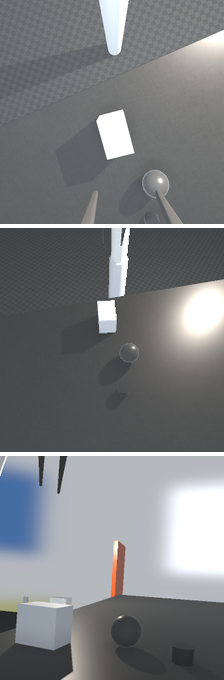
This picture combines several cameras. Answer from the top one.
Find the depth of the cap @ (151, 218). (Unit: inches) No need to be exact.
It's 19 in away.

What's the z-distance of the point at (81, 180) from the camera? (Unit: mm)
Looks like 492 mm.

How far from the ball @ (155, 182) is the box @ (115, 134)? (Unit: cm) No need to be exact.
About 16 cm apart.

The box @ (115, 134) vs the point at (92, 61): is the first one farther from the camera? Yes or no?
No.

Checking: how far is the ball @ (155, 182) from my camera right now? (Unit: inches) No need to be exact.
Roughly 17 in from the viewpoint.

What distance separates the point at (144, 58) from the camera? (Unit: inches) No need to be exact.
Roughly 48 in from the viewpoint.

